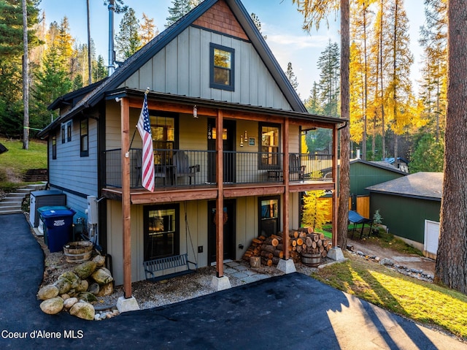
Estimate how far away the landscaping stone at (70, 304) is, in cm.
573.2
